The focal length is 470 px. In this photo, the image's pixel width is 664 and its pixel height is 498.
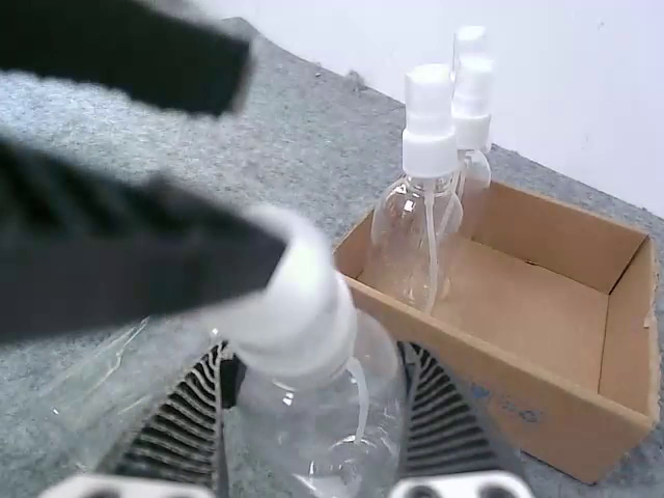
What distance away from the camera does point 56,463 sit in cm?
19.8

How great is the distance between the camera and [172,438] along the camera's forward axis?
91mm

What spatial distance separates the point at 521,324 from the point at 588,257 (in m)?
0.07

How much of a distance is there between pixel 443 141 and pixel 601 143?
289 mm

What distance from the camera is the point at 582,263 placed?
0.32 metres

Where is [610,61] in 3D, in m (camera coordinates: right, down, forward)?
(0.221, -0.155, 0.385)

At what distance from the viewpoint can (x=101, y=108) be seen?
1.428 ft

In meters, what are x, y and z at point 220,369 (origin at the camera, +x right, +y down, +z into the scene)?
(-0.029, 0.028, 0.111)

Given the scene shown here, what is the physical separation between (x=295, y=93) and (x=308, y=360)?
458mm

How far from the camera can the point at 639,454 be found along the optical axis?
0.23 m

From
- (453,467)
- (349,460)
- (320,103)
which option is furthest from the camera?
(320,103)

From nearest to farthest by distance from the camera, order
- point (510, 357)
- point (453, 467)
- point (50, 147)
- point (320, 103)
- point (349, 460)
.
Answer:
point (453, 467) → point (349, 460) → point (510, 357) → point (50, 147) → point (320, 103)

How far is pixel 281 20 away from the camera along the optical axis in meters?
0.57

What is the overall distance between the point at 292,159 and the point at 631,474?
0.32 meters

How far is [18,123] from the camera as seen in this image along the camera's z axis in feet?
1.29

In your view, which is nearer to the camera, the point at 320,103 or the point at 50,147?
the point at 50,147

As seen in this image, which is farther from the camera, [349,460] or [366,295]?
[366,295]

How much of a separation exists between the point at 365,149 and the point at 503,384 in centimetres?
27.5

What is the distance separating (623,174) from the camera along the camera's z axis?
0.41m

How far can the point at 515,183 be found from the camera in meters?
0.43

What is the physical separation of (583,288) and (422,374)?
0.830ft

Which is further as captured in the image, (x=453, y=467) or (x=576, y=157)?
(x=576, y=157)

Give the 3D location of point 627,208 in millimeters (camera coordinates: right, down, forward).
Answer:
(249, -37, 411)
